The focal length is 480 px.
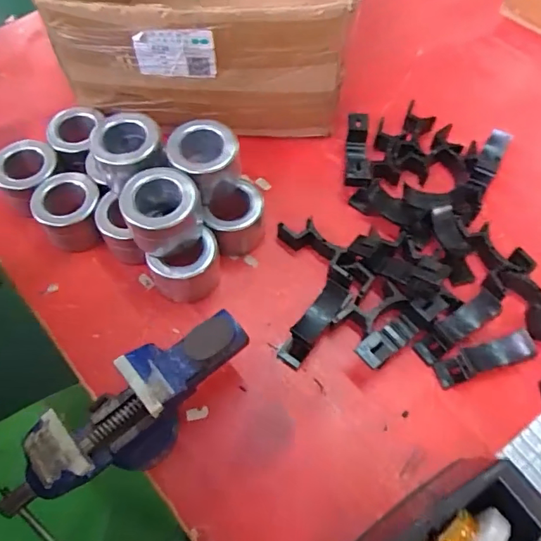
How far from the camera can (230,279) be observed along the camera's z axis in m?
0.518

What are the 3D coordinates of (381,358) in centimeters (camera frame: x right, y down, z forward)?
(10.1, 8.1, 43.8)

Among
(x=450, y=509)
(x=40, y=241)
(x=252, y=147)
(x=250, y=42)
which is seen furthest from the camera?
(x=252, y=147)

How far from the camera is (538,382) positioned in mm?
459

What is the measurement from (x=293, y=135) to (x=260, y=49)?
14.5cm

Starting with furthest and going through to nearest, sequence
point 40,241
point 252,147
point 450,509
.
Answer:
point 252,147
point 40,241
point 450,509

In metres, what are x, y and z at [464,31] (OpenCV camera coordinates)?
(0.293, -0.360, 0.725)

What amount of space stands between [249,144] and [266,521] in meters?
0.435

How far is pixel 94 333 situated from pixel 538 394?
0.437 metres

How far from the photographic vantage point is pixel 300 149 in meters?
0.611

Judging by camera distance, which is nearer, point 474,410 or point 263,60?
point 474,410

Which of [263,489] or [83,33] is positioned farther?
[83,33]

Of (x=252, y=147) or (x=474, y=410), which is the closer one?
(x=474, y=410)

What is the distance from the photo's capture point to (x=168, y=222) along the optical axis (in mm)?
428

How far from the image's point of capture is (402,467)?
0.428 meters

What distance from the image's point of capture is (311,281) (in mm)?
520

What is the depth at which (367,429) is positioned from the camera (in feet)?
1.456

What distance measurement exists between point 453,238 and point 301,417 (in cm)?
25.1

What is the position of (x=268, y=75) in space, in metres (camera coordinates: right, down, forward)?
(-0.002, -0.210, 0.515)

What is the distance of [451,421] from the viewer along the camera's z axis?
0.446 metres

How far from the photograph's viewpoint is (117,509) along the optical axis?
74.6 cm

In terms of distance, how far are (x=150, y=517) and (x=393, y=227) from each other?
1.985 ft

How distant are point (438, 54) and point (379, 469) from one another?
58.1cm
